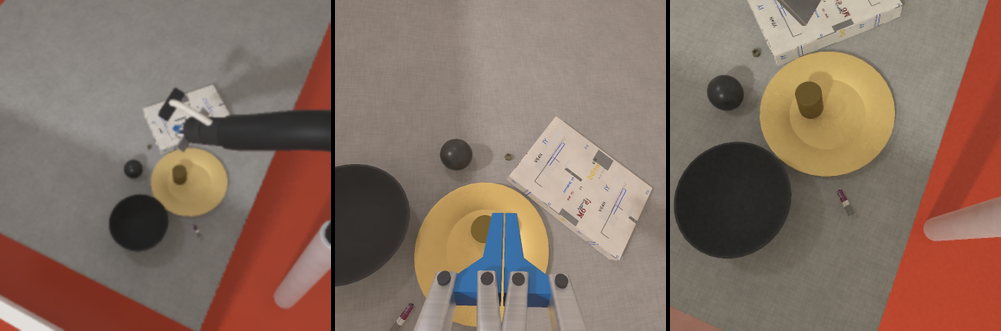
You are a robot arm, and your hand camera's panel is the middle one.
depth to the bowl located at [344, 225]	34.4cm.
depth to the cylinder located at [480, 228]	32.1cm.
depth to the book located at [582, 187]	39.3cm.
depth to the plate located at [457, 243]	35.8cm.
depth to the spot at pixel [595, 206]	38.5cm.
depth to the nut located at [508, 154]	42.0cm.
